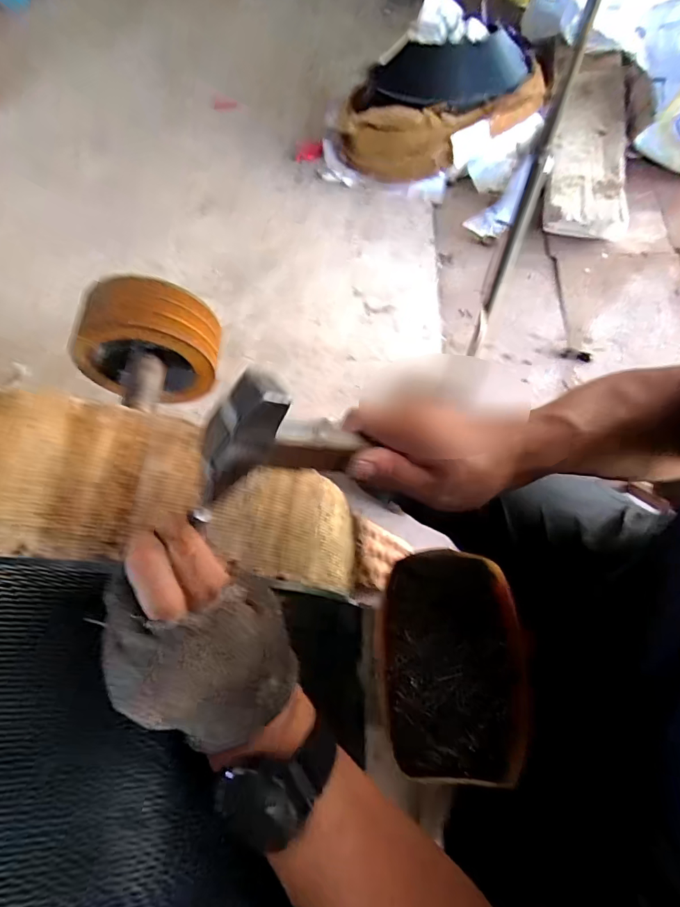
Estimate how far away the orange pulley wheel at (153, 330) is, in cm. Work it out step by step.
Edges: (71, 339), (221, 339)
True size ≈ 22.3 cm
Size in pixels = 221 - 71 = 150 px
Focal length ≈ 460 px
Depth = focal length * true size / size in pixels = 460 * 22.3 / 150 = 68.4 cm
